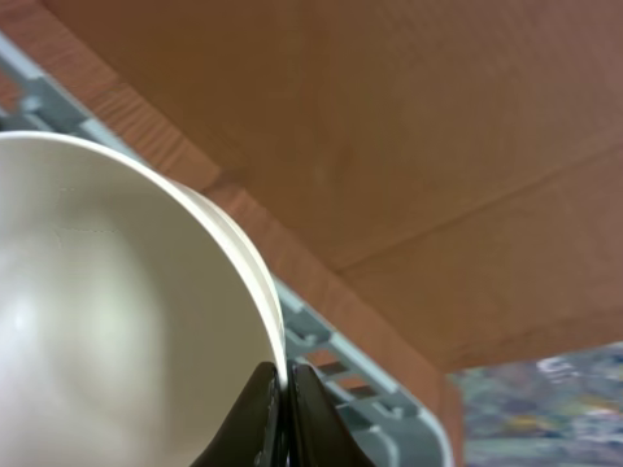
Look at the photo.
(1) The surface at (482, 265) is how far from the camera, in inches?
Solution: About 16.6 inches
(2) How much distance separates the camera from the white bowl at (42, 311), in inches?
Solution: About 5.6 inches
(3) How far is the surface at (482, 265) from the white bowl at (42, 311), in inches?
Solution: About 15.0 inches
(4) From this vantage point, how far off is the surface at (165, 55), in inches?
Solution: About 13.6 inches
